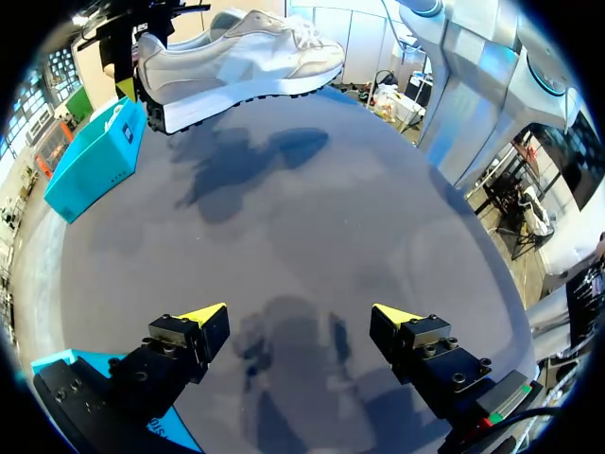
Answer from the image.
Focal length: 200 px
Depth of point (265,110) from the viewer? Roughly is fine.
It's 0.45 meters away.

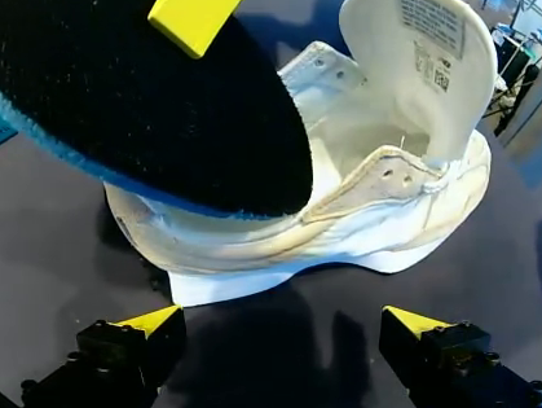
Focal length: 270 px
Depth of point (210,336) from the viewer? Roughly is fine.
It's 0.16 meters away.

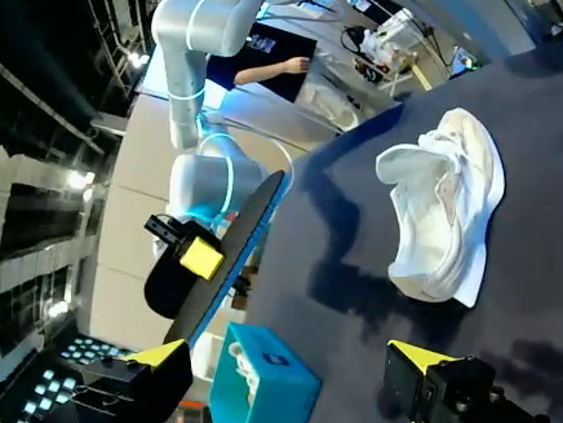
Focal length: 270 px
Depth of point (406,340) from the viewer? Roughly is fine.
It's 0.35 meters away.

